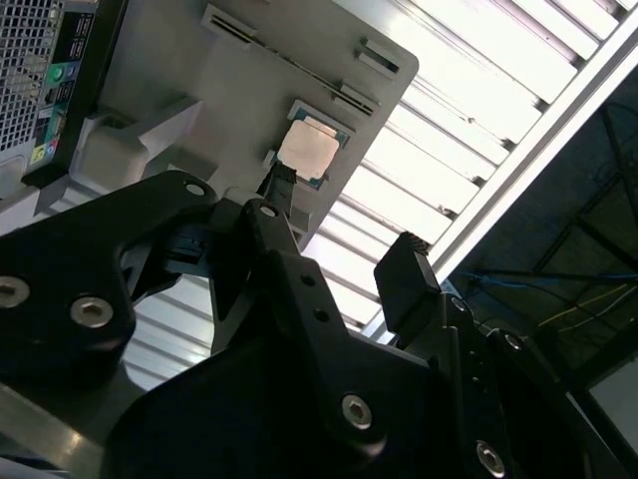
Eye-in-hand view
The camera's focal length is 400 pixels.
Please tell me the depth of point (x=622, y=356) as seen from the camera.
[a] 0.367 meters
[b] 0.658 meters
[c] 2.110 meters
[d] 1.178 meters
d

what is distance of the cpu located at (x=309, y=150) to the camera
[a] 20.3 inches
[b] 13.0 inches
b

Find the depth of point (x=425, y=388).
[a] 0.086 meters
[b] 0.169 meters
a

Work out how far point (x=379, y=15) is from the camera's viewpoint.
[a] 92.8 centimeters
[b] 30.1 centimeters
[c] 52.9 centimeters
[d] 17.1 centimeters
b

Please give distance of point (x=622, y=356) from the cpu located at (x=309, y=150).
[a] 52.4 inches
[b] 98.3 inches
a

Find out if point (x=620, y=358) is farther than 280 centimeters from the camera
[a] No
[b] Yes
a

